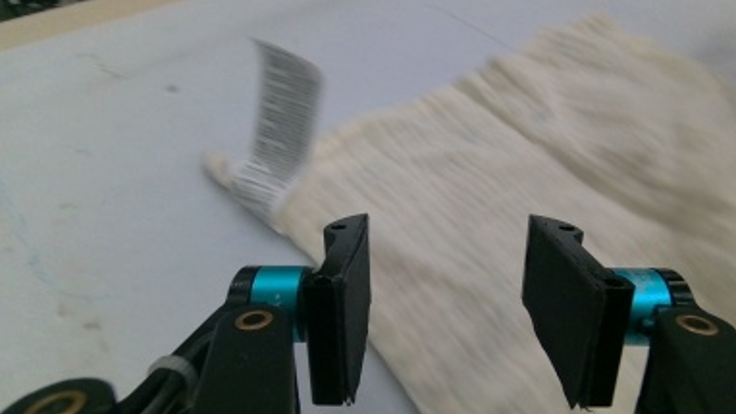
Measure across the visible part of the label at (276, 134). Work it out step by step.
True size ~ 7.2 cm
Edge pixels: (260, 217), (292, 54)
Apparent size = sqrt((292 - 260)**2 + (217 - 54)**2) = 166 px
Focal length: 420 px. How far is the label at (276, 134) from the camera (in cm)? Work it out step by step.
Depth = focal length * true size / apparent size = 420 * 7.2 / 166 = 18.2 cm
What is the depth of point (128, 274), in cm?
16.9
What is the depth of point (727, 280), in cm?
18.5
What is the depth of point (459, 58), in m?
0.276
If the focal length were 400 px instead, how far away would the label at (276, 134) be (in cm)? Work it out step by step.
Depth = focal length * true size / apparent size = 400 * 7.2 / 166 = 17.3 cm
